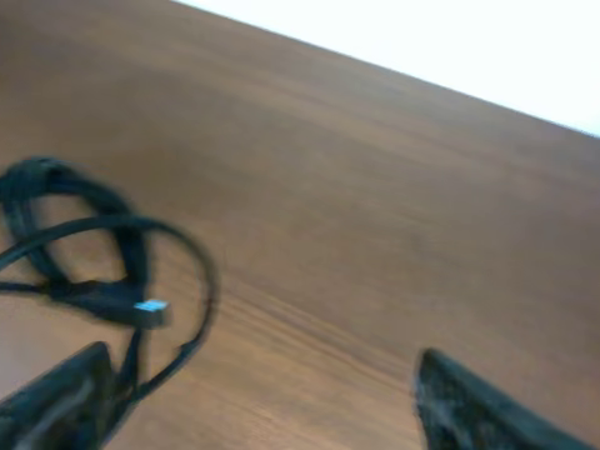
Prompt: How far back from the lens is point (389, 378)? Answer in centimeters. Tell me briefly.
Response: Along the camera's viewing axis, point (389, 378) is 38.4 cm out.

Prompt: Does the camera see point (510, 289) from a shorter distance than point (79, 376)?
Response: No.

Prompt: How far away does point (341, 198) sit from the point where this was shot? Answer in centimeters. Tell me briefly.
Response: The camera sees point (341, 198) at a depth of 47.7 cm.

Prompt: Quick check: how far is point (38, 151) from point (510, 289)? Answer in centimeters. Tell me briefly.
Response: distance from point (38, 151) to point (510, 289) is roughly 55.4 cm

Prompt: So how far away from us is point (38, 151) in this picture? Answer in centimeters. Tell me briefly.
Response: Seen from the camera, point (38, 151) lies at a depth of 45.3 cm.

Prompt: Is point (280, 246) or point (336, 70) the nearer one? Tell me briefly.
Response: The nearer to the camera, of point (280, 246) and point (336, 70), is point (280, 246).

